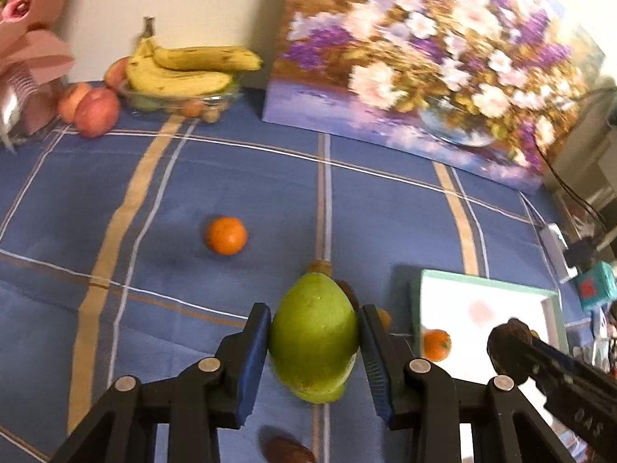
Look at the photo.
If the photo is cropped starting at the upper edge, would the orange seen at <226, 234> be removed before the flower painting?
no
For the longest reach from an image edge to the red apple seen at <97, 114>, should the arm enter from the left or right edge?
right
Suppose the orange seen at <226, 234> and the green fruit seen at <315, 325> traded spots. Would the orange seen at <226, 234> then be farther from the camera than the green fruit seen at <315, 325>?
no
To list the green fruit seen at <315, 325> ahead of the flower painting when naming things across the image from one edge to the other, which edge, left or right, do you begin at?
left
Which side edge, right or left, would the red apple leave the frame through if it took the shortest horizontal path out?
left
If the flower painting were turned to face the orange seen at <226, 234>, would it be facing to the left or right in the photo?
left
